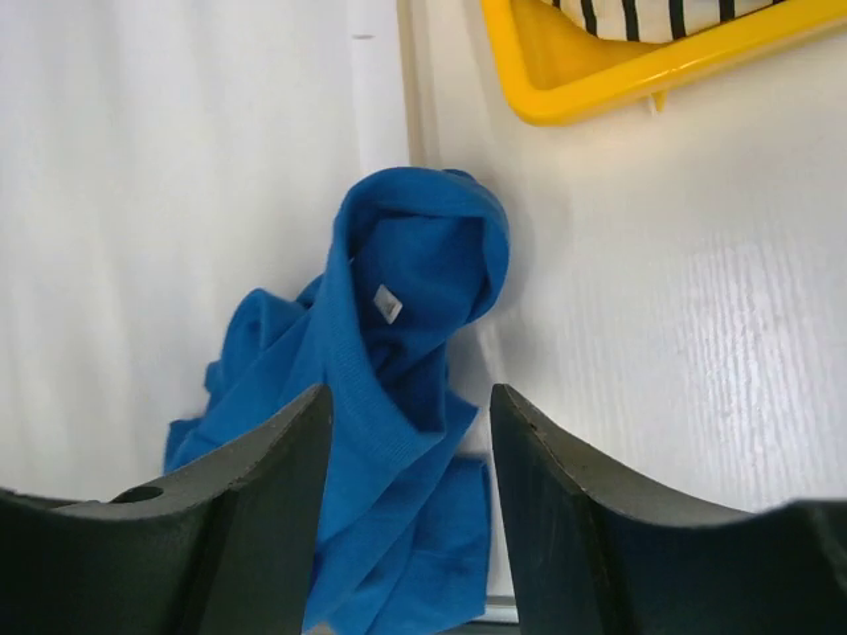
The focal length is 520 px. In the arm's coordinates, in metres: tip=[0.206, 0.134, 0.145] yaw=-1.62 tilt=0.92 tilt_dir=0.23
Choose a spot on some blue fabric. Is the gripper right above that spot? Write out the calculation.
Blue fabric: pixel (404, 532)
Going straight down, the gripper lands at: (500, 359)
Offset right in the image: about -0.042 m
Offset up in the image: about -0.087 m
Image right, in the arm's axes = (cos(yaw), sin(yaw)) = (cos(-1.62), sin(-1.62)) = (-0.049, -0.999)
Image up, in the arm's axes = (-sin(yaw), cos(yaw)) = (0.999, -0.049)
Move = offset right * image right + offset up * image up = -0.042 * (-0.049, -0.999) + (-0.087) * (0.999, -0.049) = (-0.085, 0.046) m
Goal = tip + move = (0.206, 0.134) + (-0.085, 0.046) = (0.121, 0.180) m
Length of the move = sqrt((-0.085)^2 + 0.046^2) = 0.097 m
Lined up (within 0.02 m)? 0.097 >= 0.02, so no
